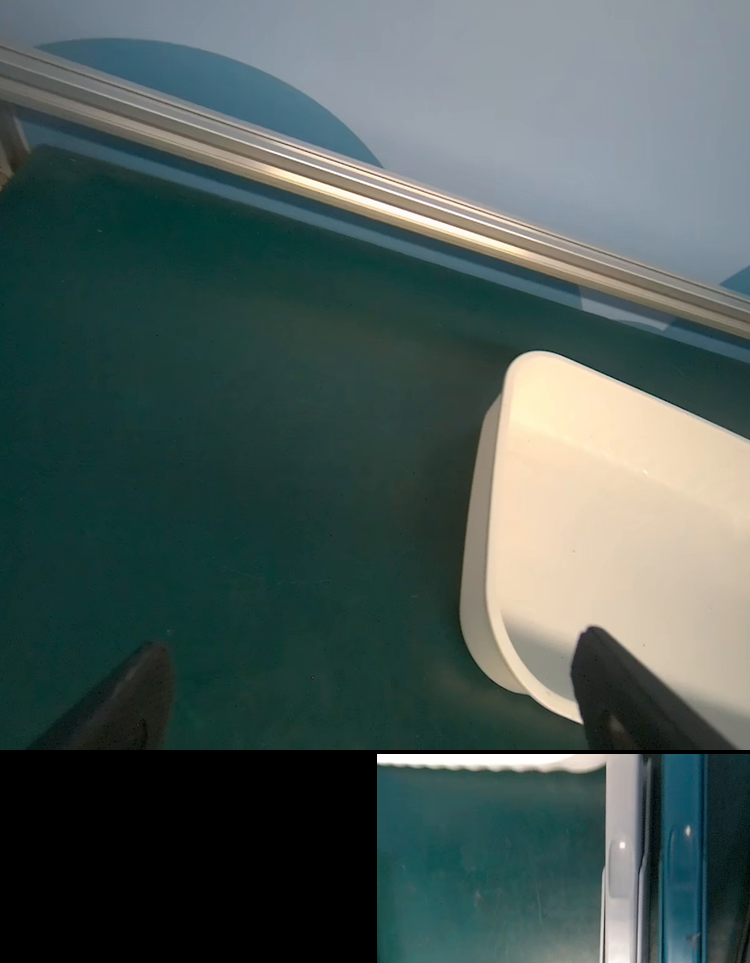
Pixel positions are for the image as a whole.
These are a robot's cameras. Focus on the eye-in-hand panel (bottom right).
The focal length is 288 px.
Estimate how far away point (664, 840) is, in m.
0.162
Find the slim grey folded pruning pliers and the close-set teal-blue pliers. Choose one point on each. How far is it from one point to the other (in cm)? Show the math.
Slim grey folded pruning pliers: at (624, 868), depth ≈ 17.9 cm
Close-set teal-blue pliers: at (682, 860), depth ≈ 15.8 cm
Gap in the image plane ≈ 2.8 cm
Depth gap = 17.9 - 15.8 = 2.1 cm
Distance = √(gap in the image plane² + depth gap²) = √(2.8² + 2.1²) = 3.5 cm
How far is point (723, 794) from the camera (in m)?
0.182
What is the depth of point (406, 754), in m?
0.181
